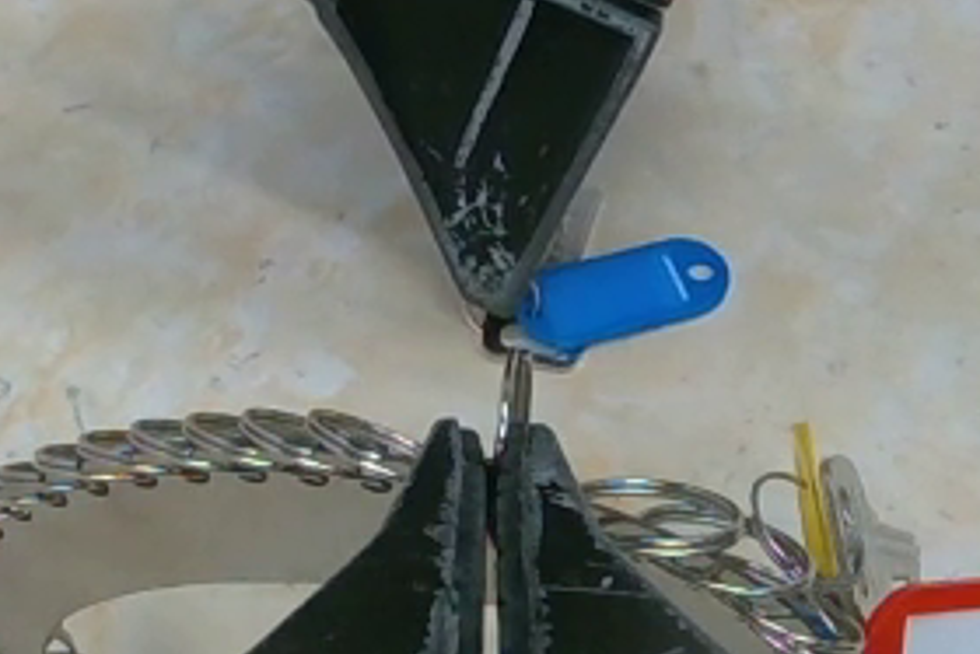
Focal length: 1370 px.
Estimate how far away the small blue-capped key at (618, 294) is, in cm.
31.1
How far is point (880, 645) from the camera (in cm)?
17.0
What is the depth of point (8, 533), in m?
0.188
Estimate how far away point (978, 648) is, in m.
0.183
